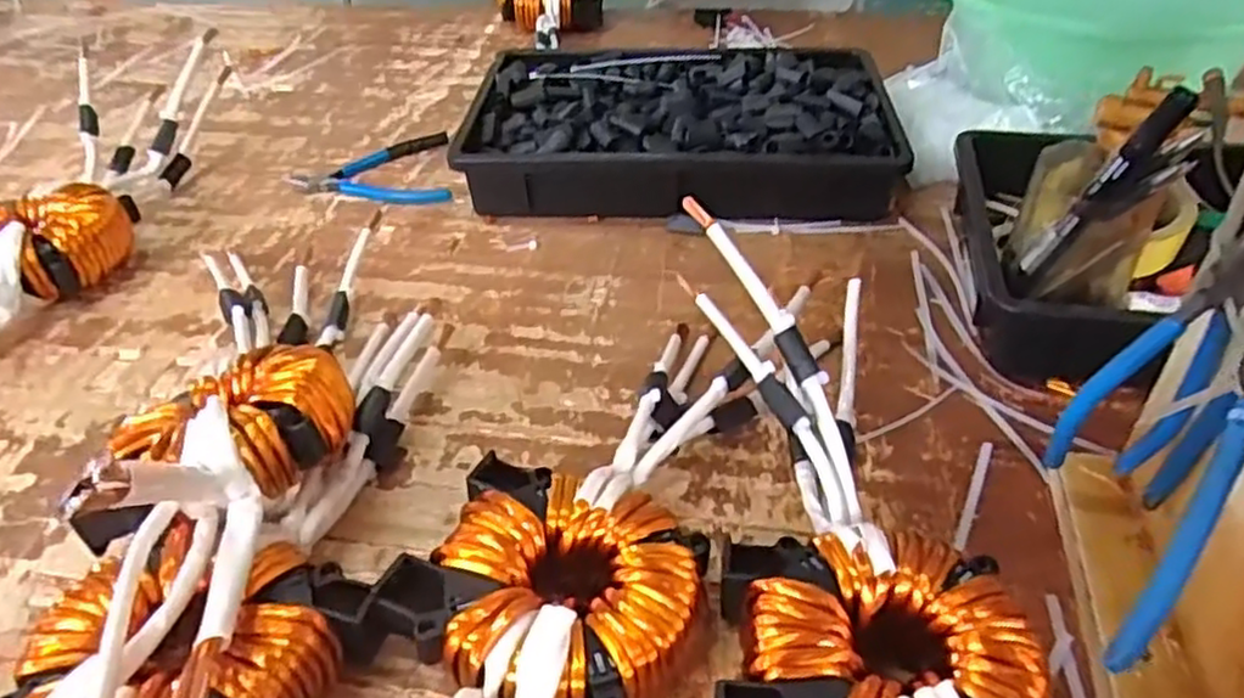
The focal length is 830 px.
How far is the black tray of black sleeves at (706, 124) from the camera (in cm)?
76.7
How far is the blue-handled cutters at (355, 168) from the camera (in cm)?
78.2
